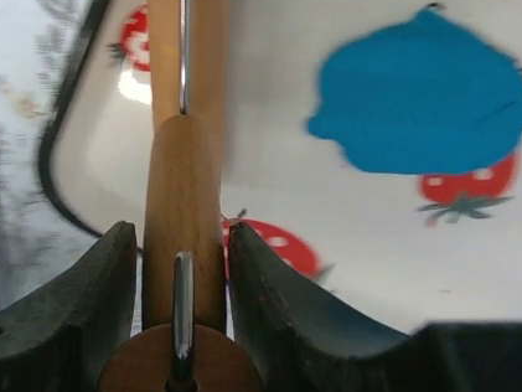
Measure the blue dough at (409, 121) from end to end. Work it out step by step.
True size ≈ 7.6 cm
Edges: (377, 172), (467, 30)
Size in the image = √((467 − 377)² + (172 − 30)²) = 168 px
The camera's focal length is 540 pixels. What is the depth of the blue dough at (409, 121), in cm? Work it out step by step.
Depth = focal length × true size ÷ size in the image = 540 × 7.6 ÷ 168 = 24.4 cm
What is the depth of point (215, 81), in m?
0.20
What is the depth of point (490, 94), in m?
0.24
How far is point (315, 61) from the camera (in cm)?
23.8
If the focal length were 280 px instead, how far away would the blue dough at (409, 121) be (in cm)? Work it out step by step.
Depth = focal length × true size ÷ size in the image = 280 × 7.6 ÷ 168 = 12.7 cm
